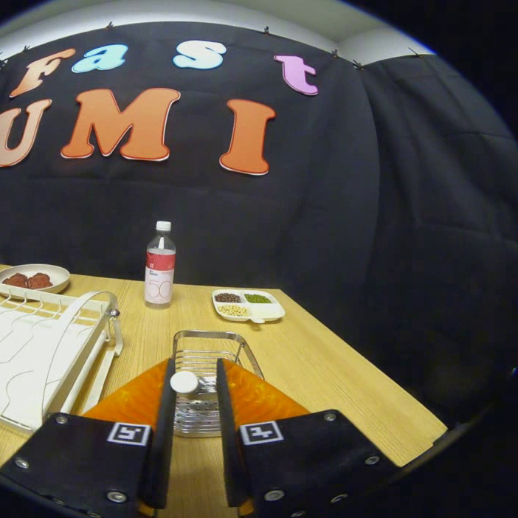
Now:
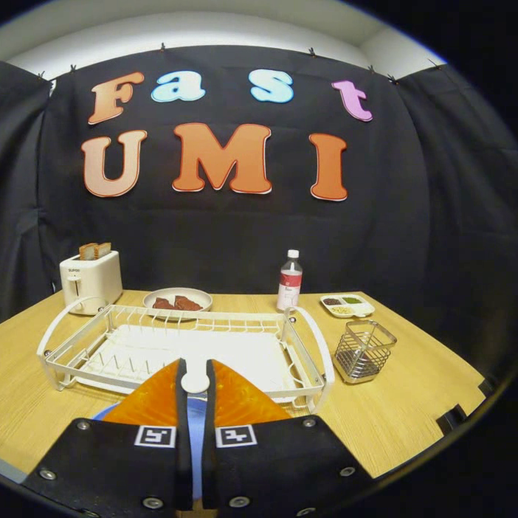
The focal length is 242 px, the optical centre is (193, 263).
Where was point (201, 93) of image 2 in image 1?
[119, 62]
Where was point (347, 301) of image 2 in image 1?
[250, 299]
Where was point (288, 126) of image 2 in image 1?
[205, 91]
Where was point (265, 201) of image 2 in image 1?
[161, 170]
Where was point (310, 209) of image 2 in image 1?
[217, 182]
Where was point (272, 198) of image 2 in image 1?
[170, 167]
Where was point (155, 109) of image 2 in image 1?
[70, 79]
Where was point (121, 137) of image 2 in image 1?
[29, 107]
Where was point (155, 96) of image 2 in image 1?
[75, 67]
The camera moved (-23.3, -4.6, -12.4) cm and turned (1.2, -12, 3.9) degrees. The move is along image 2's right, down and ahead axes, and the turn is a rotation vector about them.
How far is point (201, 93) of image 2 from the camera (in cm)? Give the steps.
In image 1: (119, 62)
Lens distortion: too large to triangulate
Depth ~ 72.3 cm
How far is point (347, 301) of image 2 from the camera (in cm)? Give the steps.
In image 1: (250, 299)
Lens distortion: too large to triangulate
Depth ~ 63.9 cm
